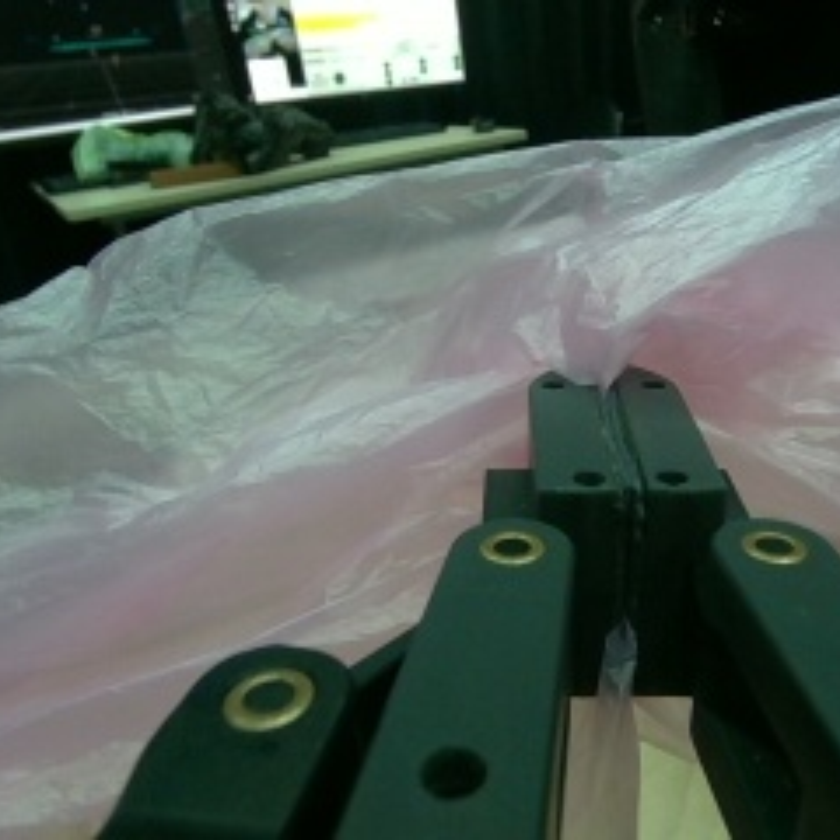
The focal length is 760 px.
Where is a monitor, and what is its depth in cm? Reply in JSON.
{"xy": [309, 47], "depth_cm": 184.3}
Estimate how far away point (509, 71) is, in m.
2.376
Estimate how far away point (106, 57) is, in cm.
160.1
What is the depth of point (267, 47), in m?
1.789
